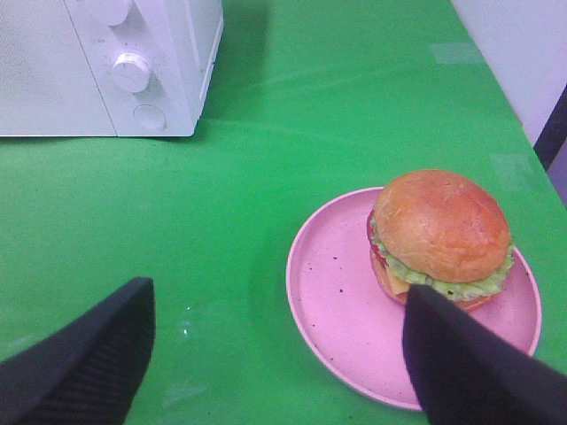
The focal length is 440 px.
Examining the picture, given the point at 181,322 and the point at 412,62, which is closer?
the point at 181,322

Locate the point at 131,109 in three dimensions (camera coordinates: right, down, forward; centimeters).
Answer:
(-17.0, -9.7, 49.6)

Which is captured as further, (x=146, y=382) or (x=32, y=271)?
(x=32, y=271)

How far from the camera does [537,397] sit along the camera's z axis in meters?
0.07

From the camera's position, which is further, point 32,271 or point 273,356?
point 32,271

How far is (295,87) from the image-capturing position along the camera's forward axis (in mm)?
611

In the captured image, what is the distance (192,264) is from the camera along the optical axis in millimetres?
425

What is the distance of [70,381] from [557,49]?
0.56 m

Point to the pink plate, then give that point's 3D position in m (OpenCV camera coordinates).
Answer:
(341,301), at (0.050, 0.092, 0.387)

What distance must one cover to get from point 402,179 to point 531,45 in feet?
1.01

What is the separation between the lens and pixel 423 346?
10.9cm

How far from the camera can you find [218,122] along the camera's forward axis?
56.4 centimetres

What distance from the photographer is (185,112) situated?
19.63 inches

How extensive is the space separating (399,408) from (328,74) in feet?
1.45

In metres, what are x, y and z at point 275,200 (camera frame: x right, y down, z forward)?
(-0.008, 0.004, 0.475)

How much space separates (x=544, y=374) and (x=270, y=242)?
365mm

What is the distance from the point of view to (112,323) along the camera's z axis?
0.09m

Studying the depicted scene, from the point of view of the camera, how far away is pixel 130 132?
0.52m
